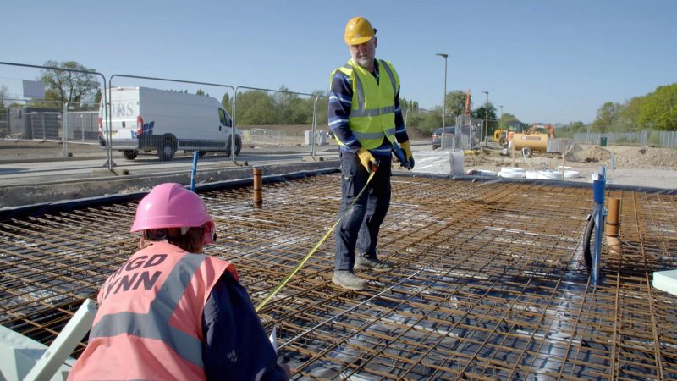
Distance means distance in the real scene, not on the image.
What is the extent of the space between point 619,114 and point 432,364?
73.8 m

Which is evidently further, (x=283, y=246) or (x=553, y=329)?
(x=283, y=246)

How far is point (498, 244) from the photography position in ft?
13.9

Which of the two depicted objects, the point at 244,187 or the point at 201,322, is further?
the point at 244,187

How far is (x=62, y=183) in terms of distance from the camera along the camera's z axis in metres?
6.80

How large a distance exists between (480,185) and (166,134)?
9.33 meters

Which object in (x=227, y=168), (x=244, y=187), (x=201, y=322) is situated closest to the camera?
(x=201, y=322)

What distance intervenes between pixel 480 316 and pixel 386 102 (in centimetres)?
149

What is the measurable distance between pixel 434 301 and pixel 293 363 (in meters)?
1.09

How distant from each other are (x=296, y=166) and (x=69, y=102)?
255 inches

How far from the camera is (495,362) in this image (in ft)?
7.14

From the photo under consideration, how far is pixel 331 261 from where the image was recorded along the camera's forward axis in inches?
147

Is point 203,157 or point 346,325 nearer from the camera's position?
point 346,325

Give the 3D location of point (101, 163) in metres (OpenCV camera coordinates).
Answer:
(-6.08, -0.68, 13.02)

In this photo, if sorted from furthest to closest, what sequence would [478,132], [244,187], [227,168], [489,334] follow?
[478,132], [227,168], [244,187], [489,334]

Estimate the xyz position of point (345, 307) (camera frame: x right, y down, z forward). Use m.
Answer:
(0.04, 0.65, 2.82)

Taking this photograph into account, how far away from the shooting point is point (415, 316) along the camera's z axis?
2.70 m

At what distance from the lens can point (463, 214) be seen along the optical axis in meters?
5.45

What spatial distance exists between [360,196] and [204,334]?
2.09 m

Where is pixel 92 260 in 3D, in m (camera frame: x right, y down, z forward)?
(-1.72, 0.49, 3.57)

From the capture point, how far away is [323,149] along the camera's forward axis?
17.1 metres

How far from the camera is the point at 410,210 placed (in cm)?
570

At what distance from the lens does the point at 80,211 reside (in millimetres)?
5230
